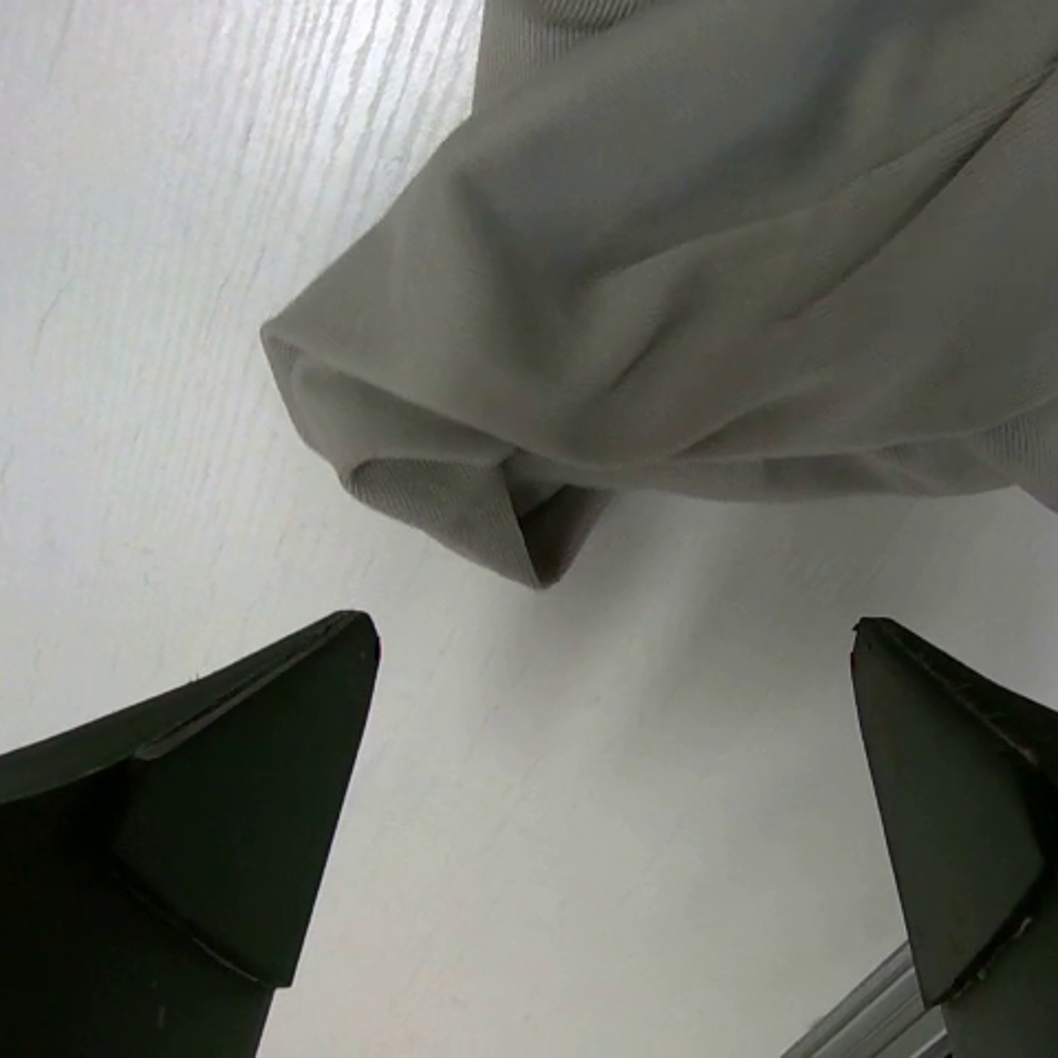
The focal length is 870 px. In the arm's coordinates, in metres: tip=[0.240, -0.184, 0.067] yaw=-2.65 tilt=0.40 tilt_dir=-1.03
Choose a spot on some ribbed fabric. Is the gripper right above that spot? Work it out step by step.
Ribbed fabric: pixel (737, 247)
Spot straight below the gripper: (624, 497)
Offset right in the picture: about 0.022 m
Offset up in the picture: about 0.060 m
Picture right, in the arm's axes = (cos(yaw), sin(yaw)) = (cos(-2.65), sin(-2.65)) = (-0.882, -0.472)
Picture up, in the arm's axes = (-sin(yaw), cos(yaw)) = (0.472, -0.882)
Move = offset right * picture right + offset up * picture up = 0.022 * (-0.882, -0.472) + 0.060 * (0.472, -0.882) = (0.009, -0.063) m
Goal = tip + move = (0.240, -0.184) + (0.009, -0.063) = (0.249, -0.247) m
Length of the move = sqrt(0.009^2 + (-0.063)^2) = 0.064 m
Lined up (within 0.02 m)? 0.064 >= 0.02, so no
